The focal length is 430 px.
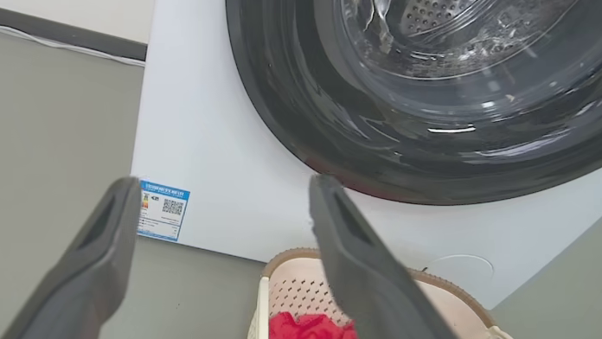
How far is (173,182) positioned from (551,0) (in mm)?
447

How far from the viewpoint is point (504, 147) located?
49.0cm

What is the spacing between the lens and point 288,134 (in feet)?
1.463

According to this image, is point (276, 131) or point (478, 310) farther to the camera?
point (478, 310)

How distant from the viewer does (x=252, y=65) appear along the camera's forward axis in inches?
15.40

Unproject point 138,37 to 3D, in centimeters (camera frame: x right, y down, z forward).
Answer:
(-37.9, -31.0, 92.3)

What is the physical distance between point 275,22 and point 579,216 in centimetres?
45.6

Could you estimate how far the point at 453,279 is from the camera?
2.098 feet

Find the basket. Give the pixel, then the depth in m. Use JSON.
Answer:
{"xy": [298, 282], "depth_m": 0.556}

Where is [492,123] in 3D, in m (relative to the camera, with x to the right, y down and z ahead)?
(0.203, -0.051, 0.487)

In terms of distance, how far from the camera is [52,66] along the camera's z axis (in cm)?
84.2

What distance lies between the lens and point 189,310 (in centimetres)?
56.6

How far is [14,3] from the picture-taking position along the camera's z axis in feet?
2.772

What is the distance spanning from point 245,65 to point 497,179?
30.7 centimetres

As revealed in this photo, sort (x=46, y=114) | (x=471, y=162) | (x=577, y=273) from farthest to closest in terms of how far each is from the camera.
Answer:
(x=577, y=273), (x=46, y=114), (x=471, y=162)

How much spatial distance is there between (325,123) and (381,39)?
0.103m

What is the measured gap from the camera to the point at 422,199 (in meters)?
0.510

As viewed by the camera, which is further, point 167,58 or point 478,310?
point 478,310
